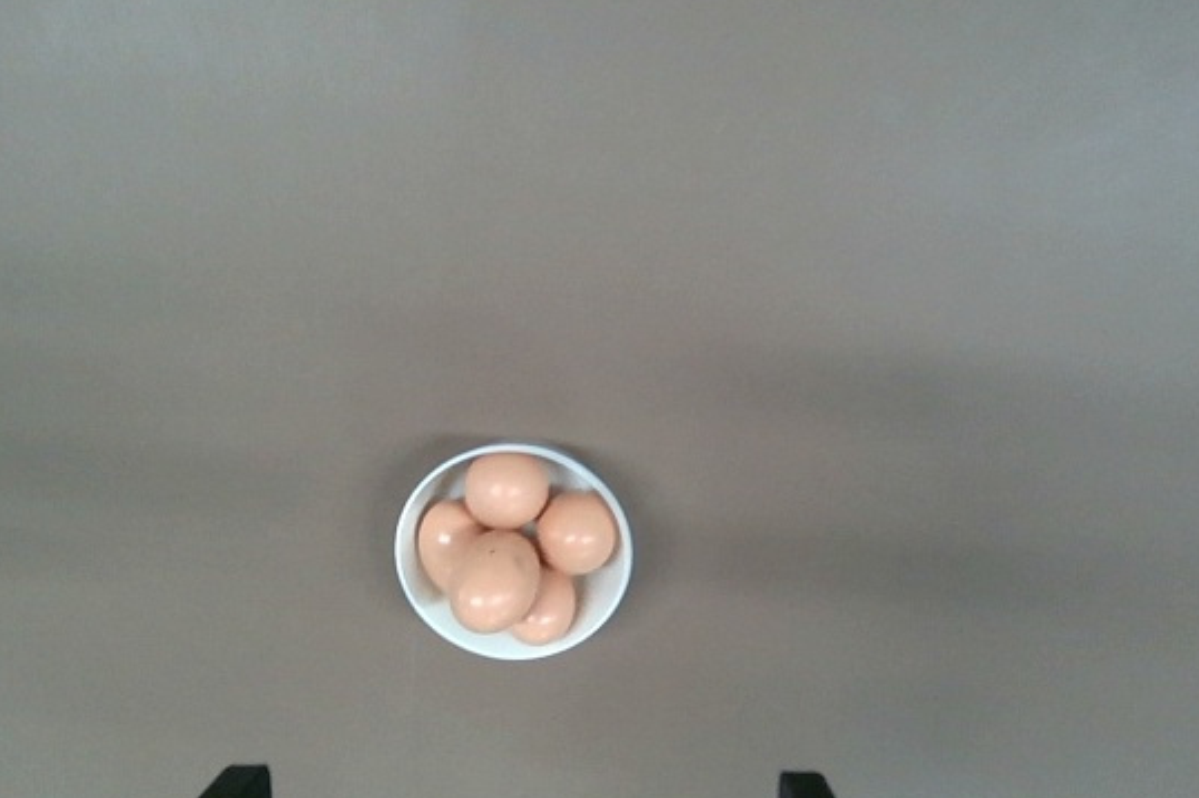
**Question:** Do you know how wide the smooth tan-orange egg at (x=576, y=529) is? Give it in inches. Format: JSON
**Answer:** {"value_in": 1.5}

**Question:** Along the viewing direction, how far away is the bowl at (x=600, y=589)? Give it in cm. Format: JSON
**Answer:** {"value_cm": 45.6}

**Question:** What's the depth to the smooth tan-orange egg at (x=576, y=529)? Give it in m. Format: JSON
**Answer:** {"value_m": 0.426}

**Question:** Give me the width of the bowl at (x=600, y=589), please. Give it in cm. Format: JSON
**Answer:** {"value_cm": 12.1}

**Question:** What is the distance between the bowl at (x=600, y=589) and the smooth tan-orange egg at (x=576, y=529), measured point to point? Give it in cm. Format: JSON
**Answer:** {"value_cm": 4.7}

